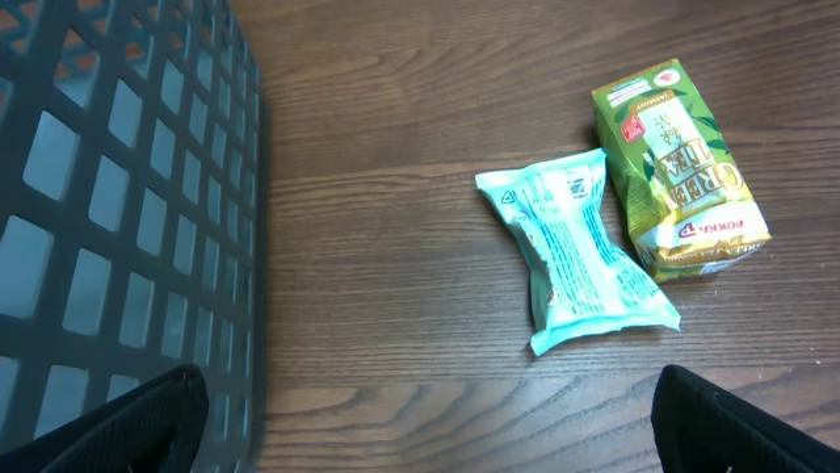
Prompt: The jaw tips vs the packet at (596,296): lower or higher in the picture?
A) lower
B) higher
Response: A)

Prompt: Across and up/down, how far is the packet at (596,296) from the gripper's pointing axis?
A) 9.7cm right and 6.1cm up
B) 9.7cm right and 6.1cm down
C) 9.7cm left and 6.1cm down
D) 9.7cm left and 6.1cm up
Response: B)

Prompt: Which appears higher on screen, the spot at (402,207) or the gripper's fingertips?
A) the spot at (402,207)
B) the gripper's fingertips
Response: A)

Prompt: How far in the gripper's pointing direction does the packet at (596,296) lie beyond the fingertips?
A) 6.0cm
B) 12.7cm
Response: B)

